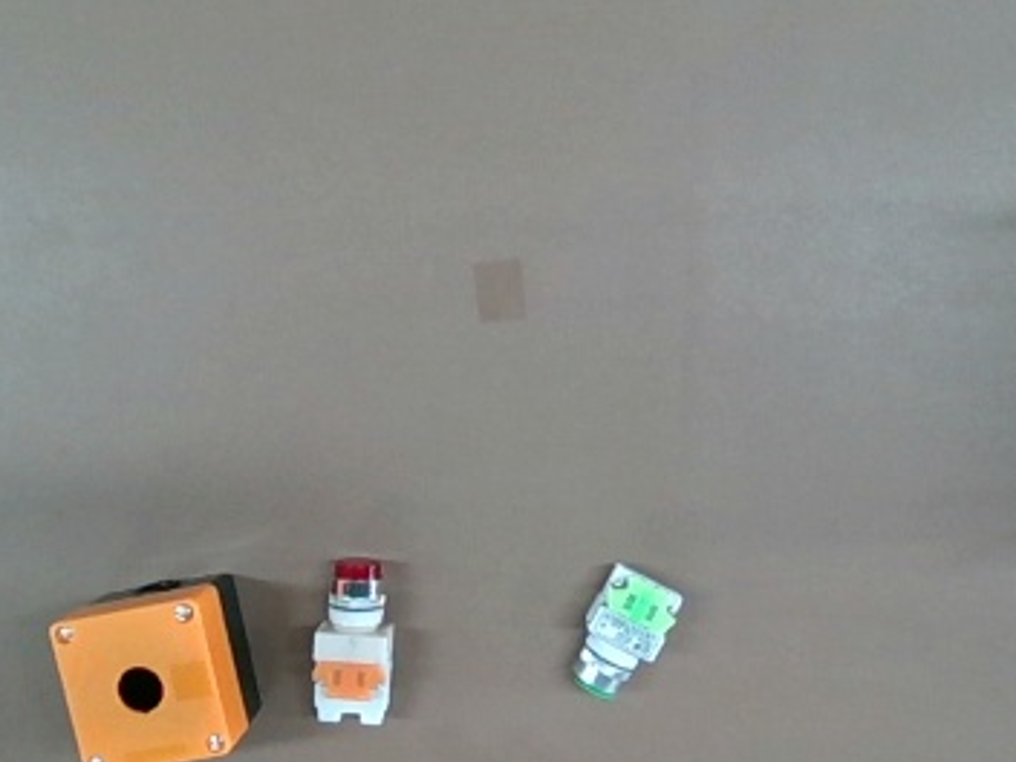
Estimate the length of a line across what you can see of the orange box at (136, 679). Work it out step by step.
True size: about 8.6 cm
Opposite edges: (64, 694), (248, 658)
Size in pixels = sqrt((248 - 64)^2 + (694 - 658)^2) = 187 px
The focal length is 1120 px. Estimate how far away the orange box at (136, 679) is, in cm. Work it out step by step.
Distance = focal length * true size / size in pixels = 1120 * 8.6 / 187 = 51.5 cm
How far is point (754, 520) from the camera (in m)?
0.576
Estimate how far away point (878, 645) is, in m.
0.584
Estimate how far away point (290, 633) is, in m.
0.582
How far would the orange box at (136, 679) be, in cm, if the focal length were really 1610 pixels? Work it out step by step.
Distance = focal length * true size / size in pixels = 1610 * 8.6 / 187 = 74.0 cm
